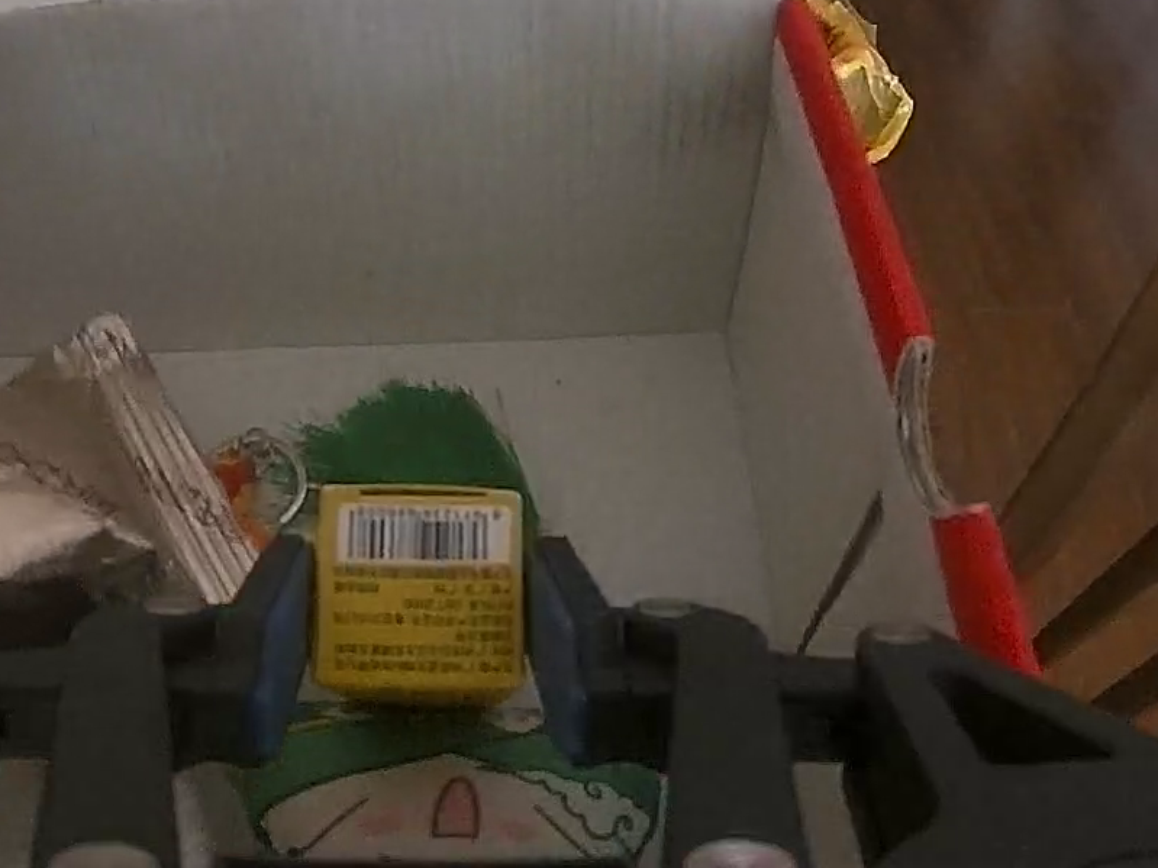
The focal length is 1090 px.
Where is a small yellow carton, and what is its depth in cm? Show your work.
Location: (421, 590)
Edge pixels: (418, 704), (420, 484)
Apparent size = √((420 − 418)² + (704 − 484)²) = 220 px
Real size ≈ 2.9 cm
Depth = focal length × real size / apparent size = 1090 × 2.9 / 220 = 14.4 cm
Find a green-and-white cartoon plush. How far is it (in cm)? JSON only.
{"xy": [464, 815], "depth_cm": 16.7}
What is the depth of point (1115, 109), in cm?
149.9
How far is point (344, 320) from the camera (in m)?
0.292
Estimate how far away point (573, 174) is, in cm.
25.6
